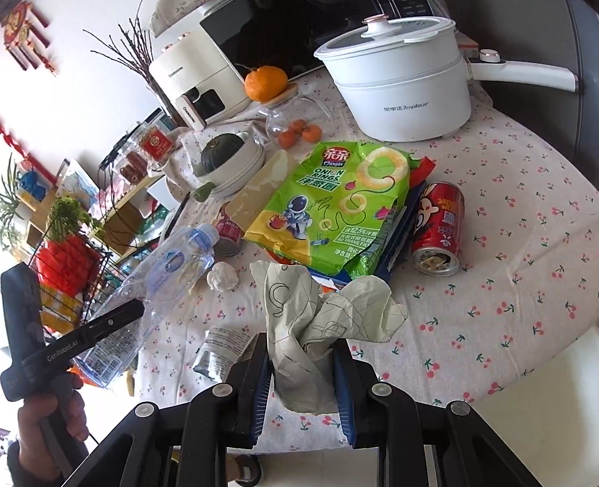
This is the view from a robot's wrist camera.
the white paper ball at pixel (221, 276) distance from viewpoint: 361 millimetres.
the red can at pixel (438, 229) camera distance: 213 millimetres.
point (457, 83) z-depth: 280 millimetres.
